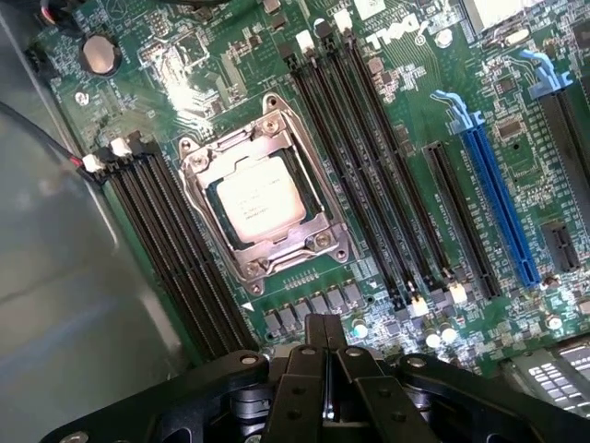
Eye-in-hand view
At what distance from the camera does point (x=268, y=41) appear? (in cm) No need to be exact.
about 20 centimeters
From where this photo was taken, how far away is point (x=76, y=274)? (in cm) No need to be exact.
about 19 centimeters
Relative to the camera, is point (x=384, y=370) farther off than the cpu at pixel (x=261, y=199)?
no
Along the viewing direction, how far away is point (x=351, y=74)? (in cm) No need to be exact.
about 19 centimeters
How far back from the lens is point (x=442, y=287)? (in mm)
about 192 millimeters
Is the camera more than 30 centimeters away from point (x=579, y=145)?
no
